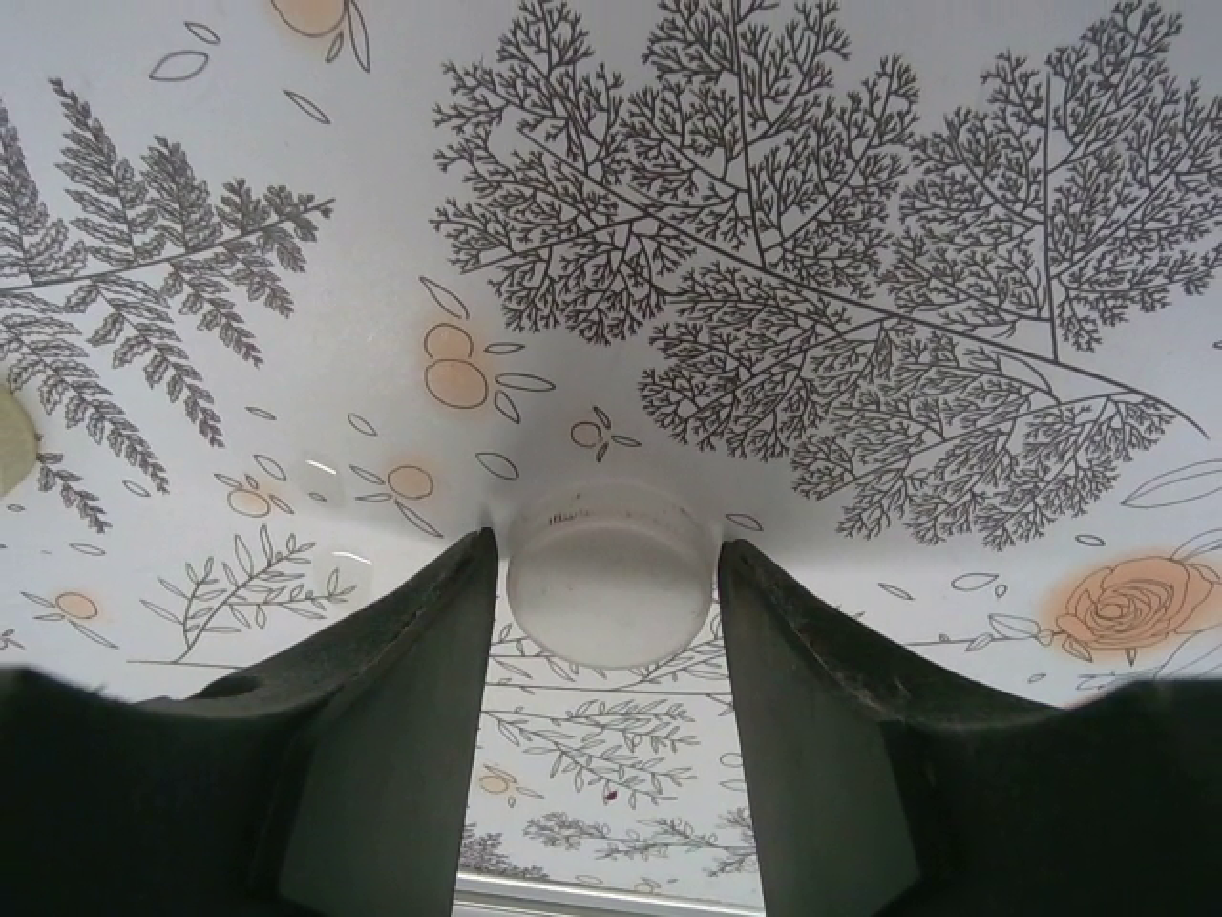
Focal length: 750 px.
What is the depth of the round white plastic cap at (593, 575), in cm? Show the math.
Physical size ≈ 3.9 cm
Edges: (508, 575), (711, 575)
Size in pixels = 711 - 508 = 203 px
Depth = focal length * physical size / size in pixels = 750 * 3.9 / 203 = 14.4 cm
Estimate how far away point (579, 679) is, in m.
0.172
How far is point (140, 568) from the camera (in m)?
0.159
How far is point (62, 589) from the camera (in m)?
0.164
